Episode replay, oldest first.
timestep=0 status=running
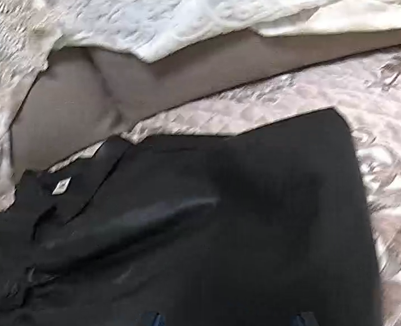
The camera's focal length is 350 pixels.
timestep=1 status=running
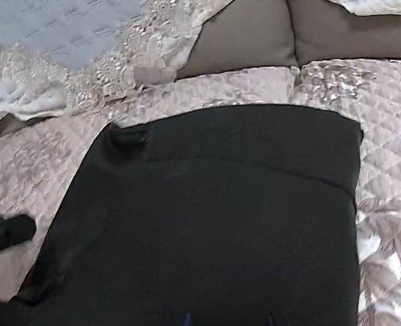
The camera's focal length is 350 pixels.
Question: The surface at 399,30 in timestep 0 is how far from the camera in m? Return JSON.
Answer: {"estimate_m": 0.307}

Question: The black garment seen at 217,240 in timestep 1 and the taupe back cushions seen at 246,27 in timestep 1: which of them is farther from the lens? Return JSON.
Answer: {"estimate": "taupe back cushions"}

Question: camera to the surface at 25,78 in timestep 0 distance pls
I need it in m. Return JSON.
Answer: {"estimate_m": 0.408}

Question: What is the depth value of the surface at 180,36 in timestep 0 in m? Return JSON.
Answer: {"estimate_m": 0.341}

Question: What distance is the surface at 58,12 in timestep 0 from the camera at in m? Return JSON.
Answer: {"estimate_m": 0.374}

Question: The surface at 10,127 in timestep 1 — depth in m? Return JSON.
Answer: {"estimate_m": 0.717}

